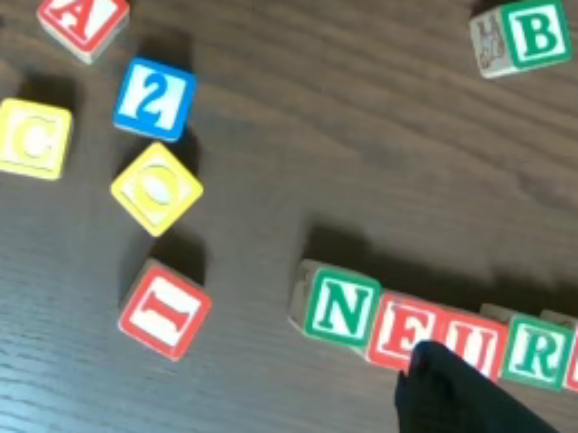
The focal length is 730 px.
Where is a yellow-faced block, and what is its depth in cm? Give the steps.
Pixel: (157, 190)
Endpoints: (132, 214), (182, 164)
Size in pixels = sqrt((182 - 132)^2 + (214 - 164)^2) = 71 px
Real size: about 3.0 cm
Depth = focal length * real size / size in pixels = 730 * 3.0 / 71 = 30.8 cm
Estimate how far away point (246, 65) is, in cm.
34.5
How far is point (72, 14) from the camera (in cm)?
30.8
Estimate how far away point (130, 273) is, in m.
0.334
